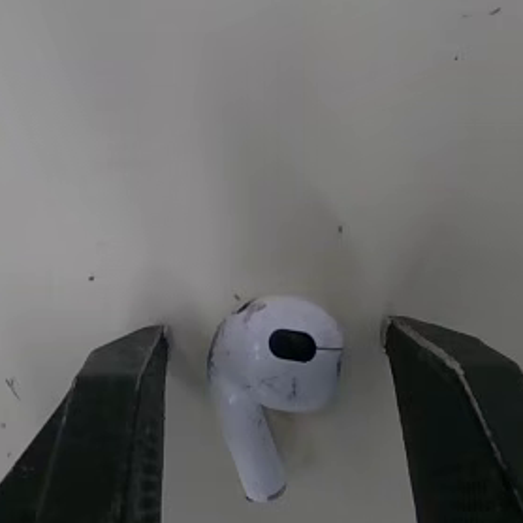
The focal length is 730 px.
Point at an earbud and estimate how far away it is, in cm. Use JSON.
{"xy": [273, 377], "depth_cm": 9.9}
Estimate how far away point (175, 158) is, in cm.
9.8
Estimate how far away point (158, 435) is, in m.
0.08
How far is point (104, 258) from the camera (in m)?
0.10
